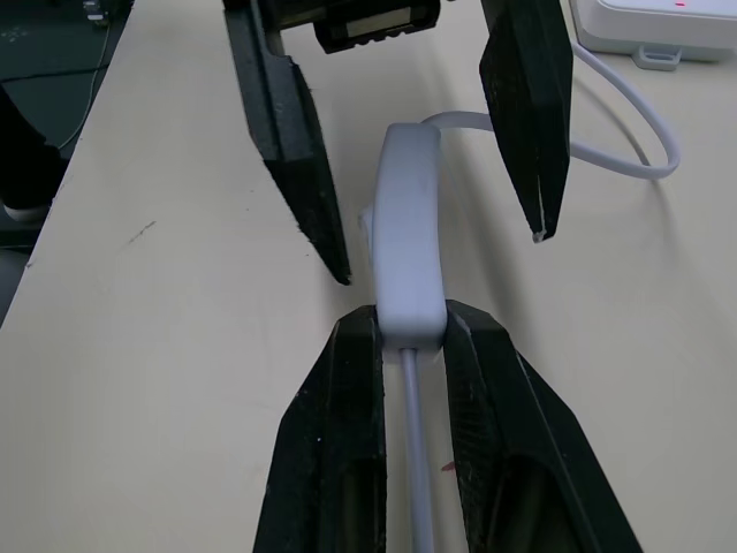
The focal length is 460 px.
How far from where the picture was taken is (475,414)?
2.72 inches

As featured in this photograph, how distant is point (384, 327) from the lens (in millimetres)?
88

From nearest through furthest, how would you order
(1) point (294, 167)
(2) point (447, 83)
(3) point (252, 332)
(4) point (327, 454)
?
(4) point (327, 454)
(1) point (294, 167)
(3) point (252, 332)
(2) point (447, 83)

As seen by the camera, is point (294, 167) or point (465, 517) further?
point (294, 167)

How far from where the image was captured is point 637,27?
0.257 metres

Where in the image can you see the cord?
[631,167]

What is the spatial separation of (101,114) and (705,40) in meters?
0.339

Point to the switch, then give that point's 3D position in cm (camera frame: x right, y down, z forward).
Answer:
(408,236), at (0.9, -0.8, 9.4)

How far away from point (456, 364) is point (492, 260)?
0.388ft

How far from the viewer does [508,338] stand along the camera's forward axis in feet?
0.254

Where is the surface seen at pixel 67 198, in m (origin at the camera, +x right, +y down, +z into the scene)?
(-0.134, -0.035, 0.203)

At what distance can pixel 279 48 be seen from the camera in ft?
0.349

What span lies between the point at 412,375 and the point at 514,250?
0.122 metres

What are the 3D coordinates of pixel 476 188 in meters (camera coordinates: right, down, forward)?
(0.053, -0.041, 0.211)

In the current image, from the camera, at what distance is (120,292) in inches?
7.06

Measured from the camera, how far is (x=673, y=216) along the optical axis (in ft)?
0.685

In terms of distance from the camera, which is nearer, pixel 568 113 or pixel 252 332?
pixel 568 113

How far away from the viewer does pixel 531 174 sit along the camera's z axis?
107 mm

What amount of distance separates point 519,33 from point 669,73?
23.1 cm
